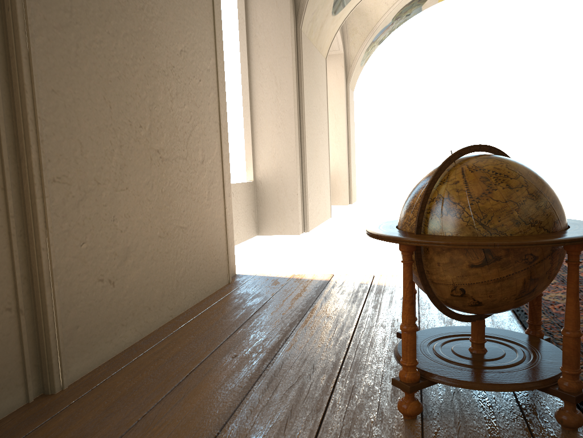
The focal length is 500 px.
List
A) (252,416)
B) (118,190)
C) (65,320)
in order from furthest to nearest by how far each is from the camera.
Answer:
1. (118,190)
2. (65,320)
3. (252,416)

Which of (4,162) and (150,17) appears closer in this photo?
(4,162)

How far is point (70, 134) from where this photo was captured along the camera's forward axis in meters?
3.37

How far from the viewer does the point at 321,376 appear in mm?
3299

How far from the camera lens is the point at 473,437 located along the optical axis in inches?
98.0

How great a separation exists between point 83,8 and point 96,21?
0.51 feet

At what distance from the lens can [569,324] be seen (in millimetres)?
2458

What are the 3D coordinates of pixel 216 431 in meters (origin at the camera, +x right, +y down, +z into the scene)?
(-0.39, 1.06, 2.65)

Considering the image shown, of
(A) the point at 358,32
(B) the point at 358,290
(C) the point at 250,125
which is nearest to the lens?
(B) the point at 358,290

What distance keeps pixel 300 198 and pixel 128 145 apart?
6.63 metres

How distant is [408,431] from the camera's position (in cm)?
257

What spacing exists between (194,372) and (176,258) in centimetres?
161

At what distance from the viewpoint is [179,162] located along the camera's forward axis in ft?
16.1

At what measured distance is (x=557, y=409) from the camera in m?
2.73

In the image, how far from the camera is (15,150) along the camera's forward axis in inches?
119

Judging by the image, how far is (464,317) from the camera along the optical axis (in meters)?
2.88

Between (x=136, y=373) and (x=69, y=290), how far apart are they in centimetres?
73

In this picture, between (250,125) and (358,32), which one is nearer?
(250,125)

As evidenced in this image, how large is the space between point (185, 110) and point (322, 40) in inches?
324

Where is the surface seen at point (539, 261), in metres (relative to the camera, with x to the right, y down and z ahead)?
(1.23, 0.16, 2.50)

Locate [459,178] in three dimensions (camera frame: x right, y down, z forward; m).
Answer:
(0.87, -0.26, 2.62)

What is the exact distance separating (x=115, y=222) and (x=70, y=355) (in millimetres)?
1030

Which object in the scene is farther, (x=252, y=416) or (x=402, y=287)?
(x=402, y=287)
